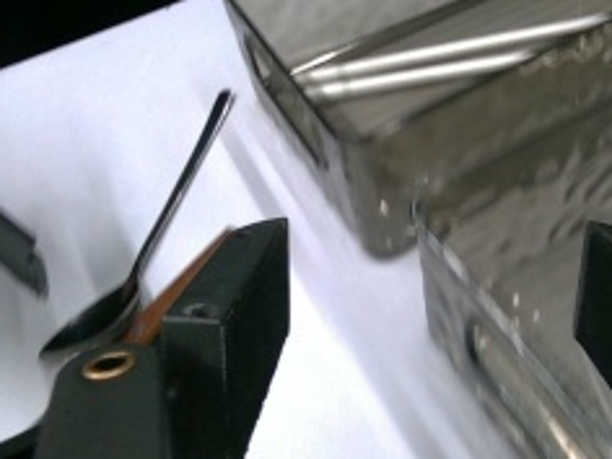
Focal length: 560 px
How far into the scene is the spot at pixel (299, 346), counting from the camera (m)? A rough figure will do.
0.23 m

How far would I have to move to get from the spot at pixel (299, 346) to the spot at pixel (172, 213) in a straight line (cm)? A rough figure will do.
11 cm

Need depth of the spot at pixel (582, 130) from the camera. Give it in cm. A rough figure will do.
18 cm

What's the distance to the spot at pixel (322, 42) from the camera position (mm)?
336 mm

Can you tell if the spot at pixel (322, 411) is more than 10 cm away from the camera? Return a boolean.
true

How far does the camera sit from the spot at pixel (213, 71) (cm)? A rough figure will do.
37 cm

